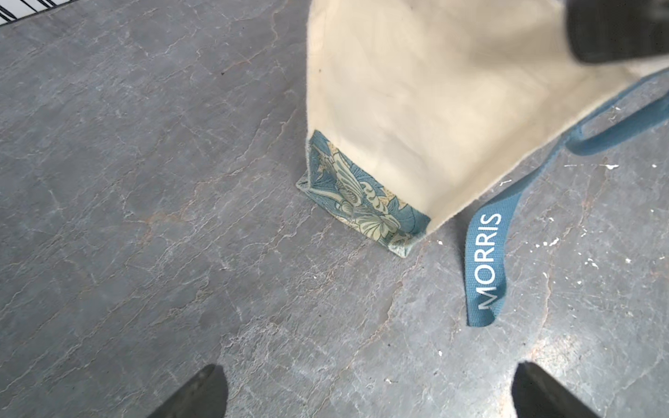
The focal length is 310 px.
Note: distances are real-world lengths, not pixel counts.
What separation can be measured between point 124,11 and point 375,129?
1.251 ft

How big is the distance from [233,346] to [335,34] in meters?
0.235

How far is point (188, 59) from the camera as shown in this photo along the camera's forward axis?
0.372 metres

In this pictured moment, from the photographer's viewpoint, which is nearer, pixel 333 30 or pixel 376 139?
pixel 333 30

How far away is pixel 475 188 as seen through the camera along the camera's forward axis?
0.167m

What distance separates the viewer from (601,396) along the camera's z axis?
25.2cm

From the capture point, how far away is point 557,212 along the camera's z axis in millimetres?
308

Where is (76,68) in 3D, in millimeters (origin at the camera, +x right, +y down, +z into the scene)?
(-274, -142, 366)

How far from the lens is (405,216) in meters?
0.236

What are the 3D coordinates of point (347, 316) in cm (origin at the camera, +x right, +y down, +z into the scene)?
(1.3, 8.8, 27.8)

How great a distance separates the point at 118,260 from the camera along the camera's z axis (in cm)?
29.6

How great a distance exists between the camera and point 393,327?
274mm

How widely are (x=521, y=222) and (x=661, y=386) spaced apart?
17.7cm

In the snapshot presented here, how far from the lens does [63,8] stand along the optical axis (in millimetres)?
395

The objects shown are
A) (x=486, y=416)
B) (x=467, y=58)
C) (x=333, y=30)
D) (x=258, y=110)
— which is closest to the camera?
(x=467, y=58)

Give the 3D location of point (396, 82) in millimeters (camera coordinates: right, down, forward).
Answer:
(32, -59, 154)

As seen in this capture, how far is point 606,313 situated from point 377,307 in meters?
0.221

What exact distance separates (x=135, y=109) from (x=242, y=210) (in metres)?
0.159

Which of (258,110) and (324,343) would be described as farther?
(258,110)

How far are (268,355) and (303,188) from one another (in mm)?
142

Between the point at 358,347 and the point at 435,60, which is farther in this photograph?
the point at 358,347

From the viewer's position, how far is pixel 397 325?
0.900 ft

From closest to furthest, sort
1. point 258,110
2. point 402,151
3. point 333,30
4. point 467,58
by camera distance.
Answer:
point 467,58 → point 333,30 → point 402,151 → point 258,110
